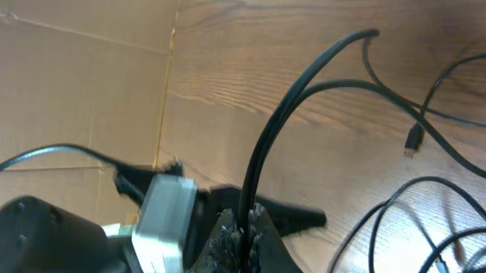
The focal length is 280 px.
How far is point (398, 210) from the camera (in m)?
0.377
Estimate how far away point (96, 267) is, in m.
0.191
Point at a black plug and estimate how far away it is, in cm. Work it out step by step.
Pixel: (414, 141)
Edge pixels: (408, 157), (419, 125)
Apparent size = sqrt((419 - 408)^2 + (157 - 125)^2) = 34 px
Physical size: about 4.4 cm
Depth = focal length * physical size / apparent size = 280 * 4.4 / 34 = 36.2 cm
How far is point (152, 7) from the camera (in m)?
0.860
